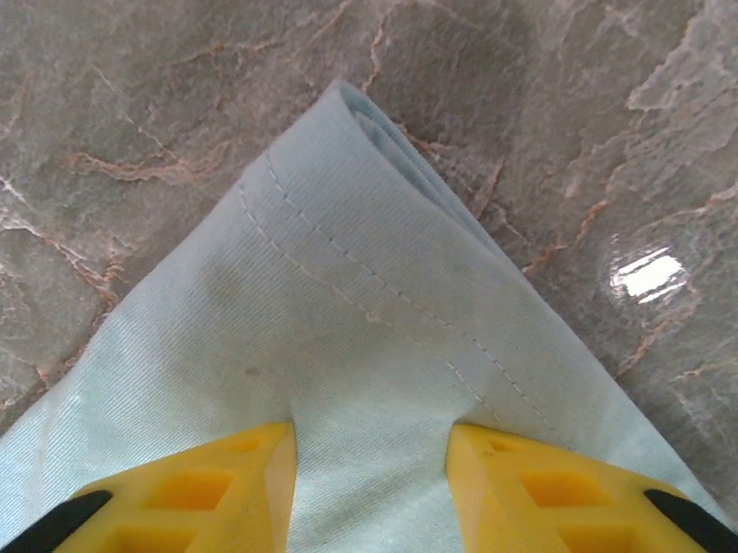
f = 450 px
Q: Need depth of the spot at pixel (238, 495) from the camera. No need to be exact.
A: 6cm.
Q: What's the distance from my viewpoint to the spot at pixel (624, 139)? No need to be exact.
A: 7cm.
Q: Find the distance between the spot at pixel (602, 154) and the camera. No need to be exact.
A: 7cm.
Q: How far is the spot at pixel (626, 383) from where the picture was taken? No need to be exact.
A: 9cm.
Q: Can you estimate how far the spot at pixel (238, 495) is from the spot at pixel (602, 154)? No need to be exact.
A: 7cm.
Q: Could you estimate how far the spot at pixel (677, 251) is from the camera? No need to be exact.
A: 8cm.
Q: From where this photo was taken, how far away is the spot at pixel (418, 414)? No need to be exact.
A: 9cm.
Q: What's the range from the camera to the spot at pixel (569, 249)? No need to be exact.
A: 8cm.
